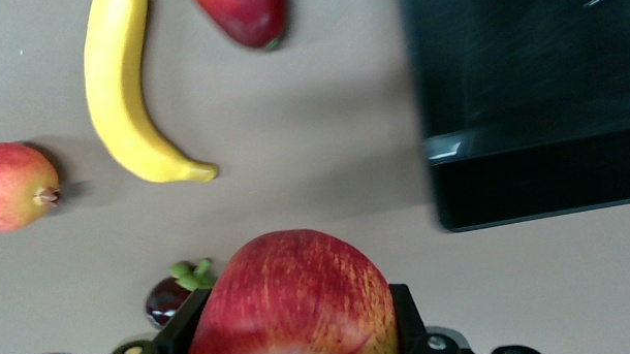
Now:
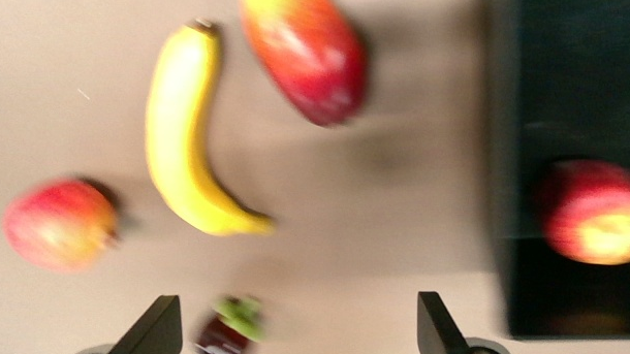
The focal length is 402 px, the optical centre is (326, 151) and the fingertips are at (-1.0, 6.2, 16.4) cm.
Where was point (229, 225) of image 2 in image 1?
[173, 172]
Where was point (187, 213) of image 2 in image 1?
[129, 161]
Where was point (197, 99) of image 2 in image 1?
[128, 35]
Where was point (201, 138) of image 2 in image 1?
[135, 80]
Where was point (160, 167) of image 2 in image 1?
[98, 111]
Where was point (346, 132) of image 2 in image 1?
[276, 63]
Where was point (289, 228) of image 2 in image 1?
[234, 175]
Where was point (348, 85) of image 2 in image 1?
[266, 2]
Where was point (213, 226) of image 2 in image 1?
[156, 173]
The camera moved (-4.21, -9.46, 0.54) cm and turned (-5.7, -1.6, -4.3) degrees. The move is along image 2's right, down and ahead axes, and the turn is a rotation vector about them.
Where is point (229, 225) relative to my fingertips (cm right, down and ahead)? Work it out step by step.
In image 1: (173, 172)
Lens distortion: small
Without the rotation = (173, 172) rotated by (5.7, 1.6, 4.3) degrees = (186, 121)
Shift in y = 121 - 225 = -104 px
Pixels from centre = 121 - 151 = -30 px
Depth = (focal length × move down - pixels from centre × move ahead) / shift = (402 × (-9.46) - (-30) × 0.54) / (-104) = (-3802.92 - (-16.2)) / (-104) = -3786.72 / (-104) = 36.4 cm
Right of the camera = (x - centre x) × depth / focal length = (229 - 326) × 36.4 / 402 = -8.8 cm
Down from the camera = (y - centre y) × depth / focal length = (225 - 151) × 36.4 / 402 = 6.7 cm
From the fingertips = (right, down, depth) - fingertips = (-8.8, 6.7, 36.4) - (-1.0, 6.2, 16.4) = (-7.8, 0.5, 20.0) cm
If I closed now, would that point be between the fingertips? no
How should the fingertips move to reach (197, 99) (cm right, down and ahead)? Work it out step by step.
In image 1: (128, 35)
Lens distortion: small
Without the rotation = (128, 35) rotated by (5.7, 1.6, 4.3) degrees = (146, -23)
Shift in y = -23 - 99 = -122 px
Pixels from centre = -23 - 151 = -174 px
Depth = (focal length × move down - pixels from centre × move ahead) / shift = (402 × (-9.46) - (-174) × 0.54) / (-122) = (-3802.92 - (-93.96)) / (-122) = -3708.96 / (-122) = 30.4 cm
Right of the camera = (x - centre x) × depth / focal length = (197 - 326) × 30.4 / 402 = -9.8 cm
Down from the camera = (y - centre y) × depth / focal length = (99 - 151) × 30.4 / 402 = -3.9 cm
From the fingertips = (right, down, depth) - fingertips = (-9.8, -3.9, 30.4) - (-1.0, 6.2, 16.4) = (-8.8, -10.1, 14.0) cm
If I closed now, would that point be between the fingertips? no
